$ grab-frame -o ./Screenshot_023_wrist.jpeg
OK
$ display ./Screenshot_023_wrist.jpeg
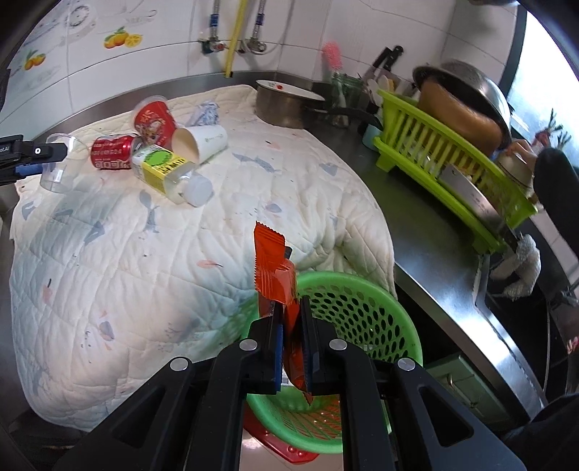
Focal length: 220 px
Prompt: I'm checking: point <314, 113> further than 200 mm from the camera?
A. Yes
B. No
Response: A

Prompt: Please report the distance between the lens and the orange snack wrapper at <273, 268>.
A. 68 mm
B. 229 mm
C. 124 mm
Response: C

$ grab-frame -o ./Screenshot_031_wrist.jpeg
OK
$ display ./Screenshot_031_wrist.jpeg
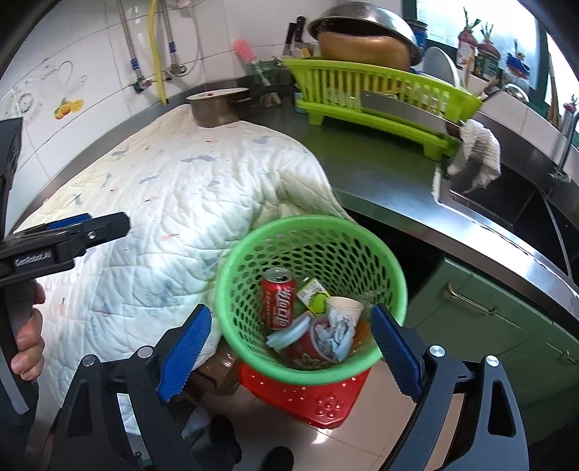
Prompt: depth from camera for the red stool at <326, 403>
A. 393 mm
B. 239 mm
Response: A

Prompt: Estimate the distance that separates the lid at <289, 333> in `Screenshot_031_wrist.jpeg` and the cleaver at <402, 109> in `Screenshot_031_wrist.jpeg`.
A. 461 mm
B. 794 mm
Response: A

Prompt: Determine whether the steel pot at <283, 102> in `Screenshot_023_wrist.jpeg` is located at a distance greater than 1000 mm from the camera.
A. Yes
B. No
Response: B

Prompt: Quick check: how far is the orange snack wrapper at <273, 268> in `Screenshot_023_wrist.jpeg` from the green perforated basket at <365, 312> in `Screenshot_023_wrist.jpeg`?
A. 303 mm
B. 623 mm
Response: A

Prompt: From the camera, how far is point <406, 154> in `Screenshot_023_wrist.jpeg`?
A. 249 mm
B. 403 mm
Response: B

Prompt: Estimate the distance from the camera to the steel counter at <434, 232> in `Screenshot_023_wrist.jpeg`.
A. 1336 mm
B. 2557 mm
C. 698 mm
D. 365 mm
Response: D

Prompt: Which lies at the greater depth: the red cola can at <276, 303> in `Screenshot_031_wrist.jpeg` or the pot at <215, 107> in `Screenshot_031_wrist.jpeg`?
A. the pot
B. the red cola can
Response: A

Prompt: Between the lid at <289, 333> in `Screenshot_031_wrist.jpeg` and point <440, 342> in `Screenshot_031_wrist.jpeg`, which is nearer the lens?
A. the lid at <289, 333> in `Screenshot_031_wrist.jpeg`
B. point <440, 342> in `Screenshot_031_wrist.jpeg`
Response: A

